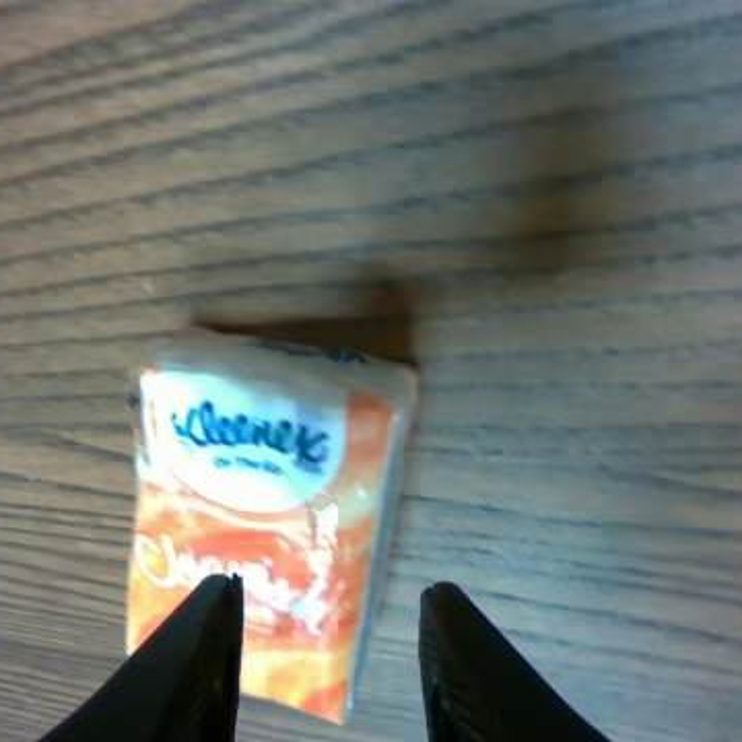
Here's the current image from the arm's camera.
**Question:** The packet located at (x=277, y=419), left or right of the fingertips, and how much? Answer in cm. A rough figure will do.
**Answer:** 1 centimetre left.

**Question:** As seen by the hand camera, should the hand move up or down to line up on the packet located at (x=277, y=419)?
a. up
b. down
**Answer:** a.

